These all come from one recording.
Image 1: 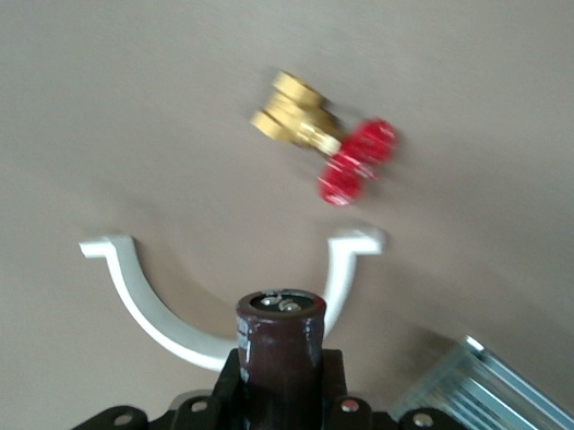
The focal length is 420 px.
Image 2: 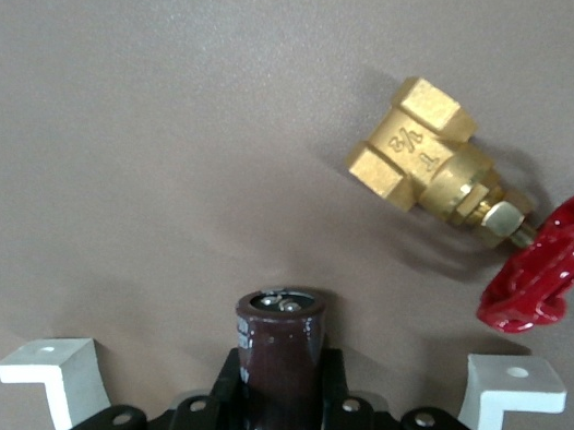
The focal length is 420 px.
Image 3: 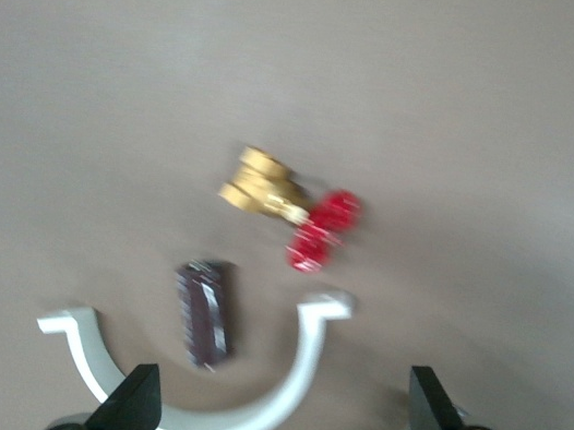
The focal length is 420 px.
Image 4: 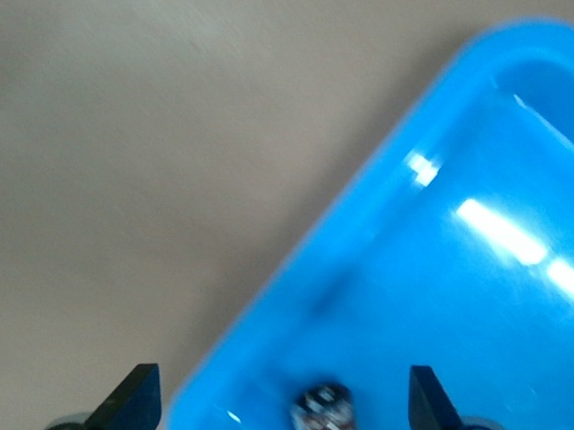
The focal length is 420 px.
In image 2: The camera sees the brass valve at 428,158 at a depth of 4.7 inches.
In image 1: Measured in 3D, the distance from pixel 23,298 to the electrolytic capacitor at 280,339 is 12.0 inches.
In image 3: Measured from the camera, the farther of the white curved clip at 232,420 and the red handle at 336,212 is the white curved clip.
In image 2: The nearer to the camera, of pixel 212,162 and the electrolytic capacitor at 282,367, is the electrolytic capacitor at 282,367.
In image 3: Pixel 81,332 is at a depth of 10.9 inches.
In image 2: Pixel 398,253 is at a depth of 5.8 inches.
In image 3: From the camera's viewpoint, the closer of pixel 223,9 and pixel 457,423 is pixel 457,423.
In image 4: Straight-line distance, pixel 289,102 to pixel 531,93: 4.2 inches.
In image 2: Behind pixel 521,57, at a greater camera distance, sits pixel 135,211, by 1.4 inches.
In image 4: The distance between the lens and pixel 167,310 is 8.8 inches.
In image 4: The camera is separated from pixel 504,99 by 7.3 inches.
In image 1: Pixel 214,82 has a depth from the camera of 10.3 inches.
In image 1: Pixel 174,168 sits 11.2 inches from the camera.
